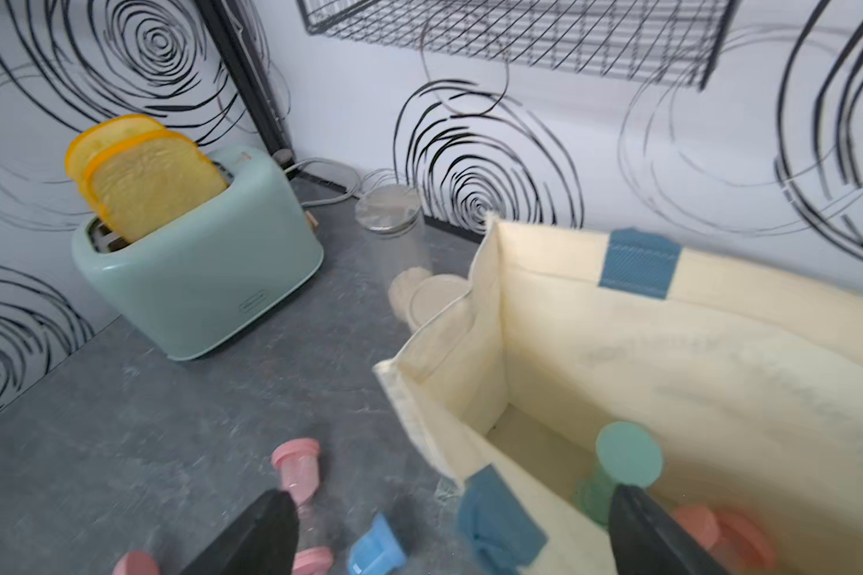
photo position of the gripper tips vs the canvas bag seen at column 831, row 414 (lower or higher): lower
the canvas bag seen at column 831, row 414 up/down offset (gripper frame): down: 68 mm
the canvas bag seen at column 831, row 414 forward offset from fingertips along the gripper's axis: 101 mm
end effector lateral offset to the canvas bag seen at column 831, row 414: right: 206 mm
